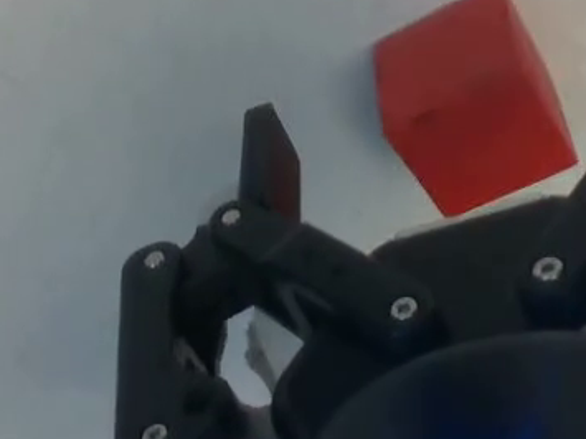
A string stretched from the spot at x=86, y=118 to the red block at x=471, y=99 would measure 147 millimetres.
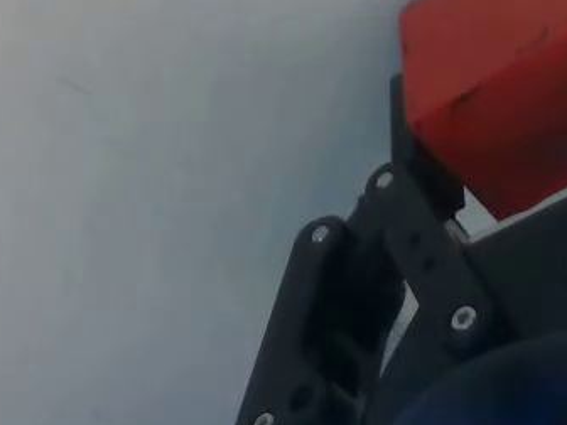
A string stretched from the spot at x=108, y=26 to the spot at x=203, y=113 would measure 40 millimetres.
